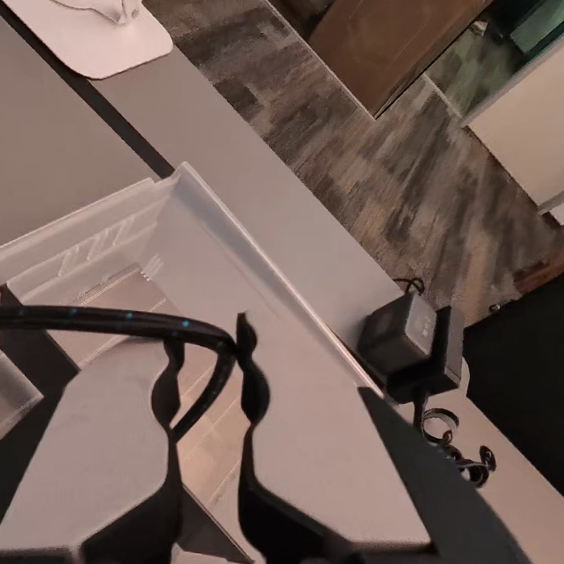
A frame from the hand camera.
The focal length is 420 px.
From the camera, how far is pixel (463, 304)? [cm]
232.9 cm
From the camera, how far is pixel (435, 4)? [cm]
236.2 cm
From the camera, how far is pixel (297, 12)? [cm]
264.2 cm
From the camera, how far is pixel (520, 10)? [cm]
556.8 cm
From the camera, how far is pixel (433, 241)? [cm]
247.1 cm
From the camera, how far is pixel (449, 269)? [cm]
242.5 cm
